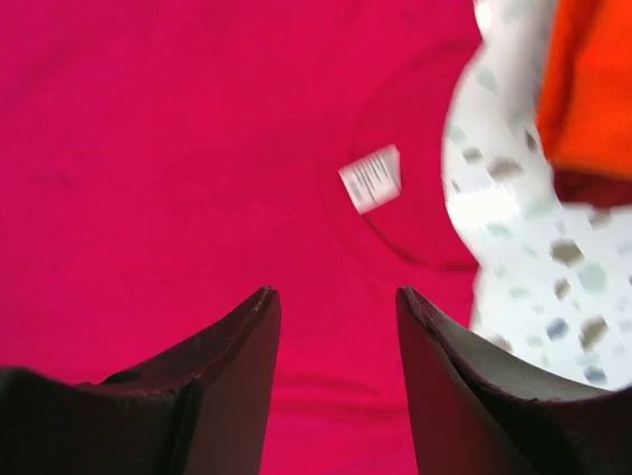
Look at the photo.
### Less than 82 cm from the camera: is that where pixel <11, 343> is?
Yes.

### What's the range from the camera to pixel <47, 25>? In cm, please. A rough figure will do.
26 cm.

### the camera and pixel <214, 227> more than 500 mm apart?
No.

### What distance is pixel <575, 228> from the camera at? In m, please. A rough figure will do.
0.28 m.

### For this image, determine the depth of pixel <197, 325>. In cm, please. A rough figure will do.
32 cm.

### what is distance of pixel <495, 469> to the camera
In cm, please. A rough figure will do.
6 cm.

